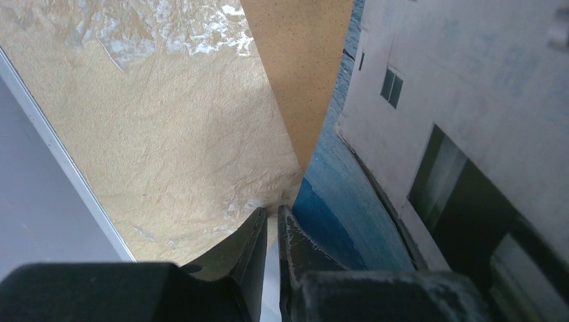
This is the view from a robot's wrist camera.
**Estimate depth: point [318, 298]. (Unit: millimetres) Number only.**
31

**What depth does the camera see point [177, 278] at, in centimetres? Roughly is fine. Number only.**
4

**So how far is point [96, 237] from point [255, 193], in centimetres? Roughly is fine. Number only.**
11

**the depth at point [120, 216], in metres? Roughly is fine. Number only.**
0.16

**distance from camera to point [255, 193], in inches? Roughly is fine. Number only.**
6

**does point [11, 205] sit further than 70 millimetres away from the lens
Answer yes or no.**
yes

